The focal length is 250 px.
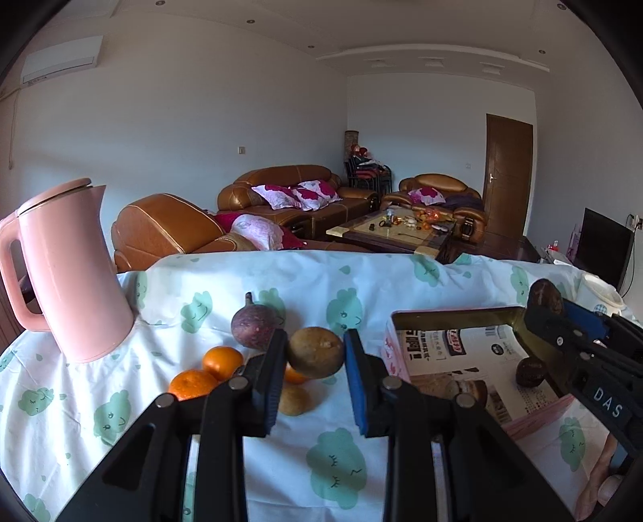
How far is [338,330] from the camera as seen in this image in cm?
27.8

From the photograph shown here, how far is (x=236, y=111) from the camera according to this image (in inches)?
88.95

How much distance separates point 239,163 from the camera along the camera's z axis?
2539mm

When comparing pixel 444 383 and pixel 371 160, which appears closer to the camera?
pixel 444 383

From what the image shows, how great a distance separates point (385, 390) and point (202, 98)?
2.848 m

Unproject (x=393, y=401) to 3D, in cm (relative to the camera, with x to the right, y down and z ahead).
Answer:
(2.5, 4.1, 6.9)

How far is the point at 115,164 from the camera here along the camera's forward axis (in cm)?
143.1

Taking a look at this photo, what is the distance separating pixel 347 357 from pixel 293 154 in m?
3.558

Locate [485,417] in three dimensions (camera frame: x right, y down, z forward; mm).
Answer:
(53, 44, 52)

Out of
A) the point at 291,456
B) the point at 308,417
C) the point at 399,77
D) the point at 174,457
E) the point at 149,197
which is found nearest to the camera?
the point at 174,457

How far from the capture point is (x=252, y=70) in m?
2.171

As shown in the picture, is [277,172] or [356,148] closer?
[277,172]

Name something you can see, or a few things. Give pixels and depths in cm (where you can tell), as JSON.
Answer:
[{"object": "pink kettle", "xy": [72, 273]}, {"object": "dark fruit", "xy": [530, 372]}, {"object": "tan round fruit", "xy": [316, 352], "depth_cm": 10.4}, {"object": "purple passion fruit", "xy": [252, 326], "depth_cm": 23.6}]

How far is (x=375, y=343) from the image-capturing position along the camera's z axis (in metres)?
0.263

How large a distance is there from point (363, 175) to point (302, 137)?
1.197 meters

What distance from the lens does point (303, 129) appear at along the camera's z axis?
3.201 m

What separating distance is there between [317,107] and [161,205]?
3357mm

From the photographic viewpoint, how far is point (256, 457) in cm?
14.3
